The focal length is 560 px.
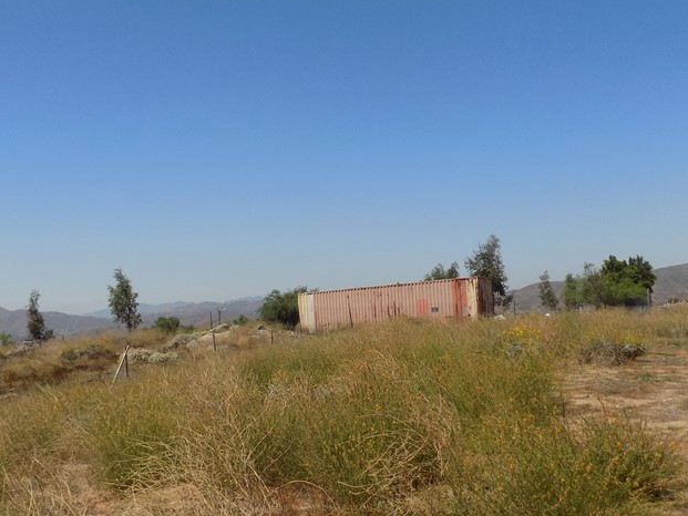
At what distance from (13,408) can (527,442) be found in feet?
25.1

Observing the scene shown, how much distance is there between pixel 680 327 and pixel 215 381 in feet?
60.1

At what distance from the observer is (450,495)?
14.6 ft

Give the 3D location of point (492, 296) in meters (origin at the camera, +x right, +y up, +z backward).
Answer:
(8.39, -2.39, -34.01)

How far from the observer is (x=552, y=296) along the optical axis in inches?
2219

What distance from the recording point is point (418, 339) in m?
11.2

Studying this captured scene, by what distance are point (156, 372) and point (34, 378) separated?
1479 cm

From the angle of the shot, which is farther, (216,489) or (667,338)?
(667,338)

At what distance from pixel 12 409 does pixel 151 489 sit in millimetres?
4919

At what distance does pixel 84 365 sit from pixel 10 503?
884 inches

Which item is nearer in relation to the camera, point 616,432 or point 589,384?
point 616,432

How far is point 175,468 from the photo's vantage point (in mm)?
4794

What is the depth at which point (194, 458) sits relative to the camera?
4886 mm

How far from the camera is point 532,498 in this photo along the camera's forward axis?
3.91m

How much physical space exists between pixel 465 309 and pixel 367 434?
84.1ft

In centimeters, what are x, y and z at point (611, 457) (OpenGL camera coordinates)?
(210, -162, -469)

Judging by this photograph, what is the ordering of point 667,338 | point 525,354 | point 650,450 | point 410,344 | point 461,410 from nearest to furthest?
point 650,450 < point 461,410 < point 525,354 < point 410,344 < point 667,338

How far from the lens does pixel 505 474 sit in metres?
4.13

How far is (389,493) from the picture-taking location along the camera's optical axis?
15.3 ft

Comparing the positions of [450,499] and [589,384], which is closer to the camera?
[450,499]

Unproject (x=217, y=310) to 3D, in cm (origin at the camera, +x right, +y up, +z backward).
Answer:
(-843, -357, -3634)

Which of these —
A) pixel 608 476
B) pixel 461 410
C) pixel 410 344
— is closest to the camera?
pixel 608 476

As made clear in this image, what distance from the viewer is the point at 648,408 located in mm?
8629
